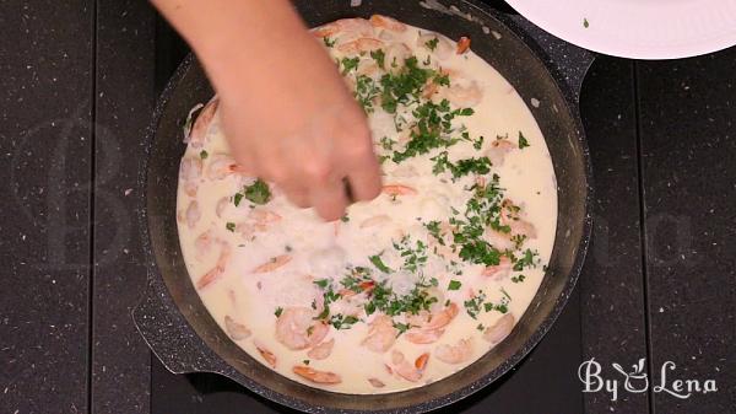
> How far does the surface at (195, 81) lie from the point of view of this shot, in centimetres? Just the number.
89.7
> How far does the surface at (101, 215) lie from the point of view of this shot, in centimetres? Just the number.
94.8
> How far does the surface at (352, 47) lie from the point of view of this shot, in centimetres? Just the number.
92.2
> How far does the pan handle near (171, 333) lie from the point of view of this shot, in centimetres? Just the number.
88.4
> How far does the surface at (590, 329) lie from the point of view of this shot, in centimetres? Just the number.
94.2
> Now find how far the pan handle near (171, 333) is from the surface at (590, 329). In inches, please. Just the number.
11.6
